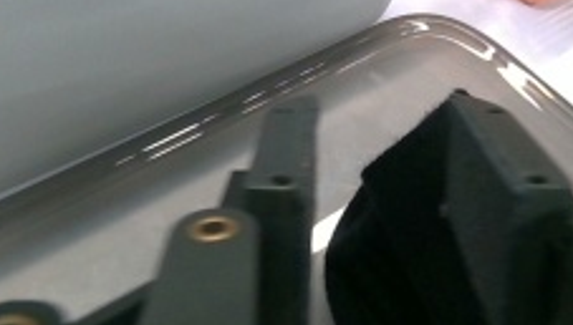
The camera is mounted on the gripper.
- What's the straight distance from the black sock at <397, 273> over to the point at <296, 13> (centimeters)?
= 10.0
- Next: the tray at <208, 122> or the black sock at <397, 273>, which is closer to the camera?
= black sock
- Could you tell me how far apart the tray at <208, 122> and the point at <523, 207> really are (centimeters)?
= 13.3
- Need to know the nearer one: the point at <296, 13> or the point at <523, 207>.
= point at <523, 207>
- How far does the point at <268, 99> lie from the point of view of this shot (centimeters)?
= 19.7
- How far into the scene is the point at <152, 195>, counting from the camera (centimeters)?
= 17.2
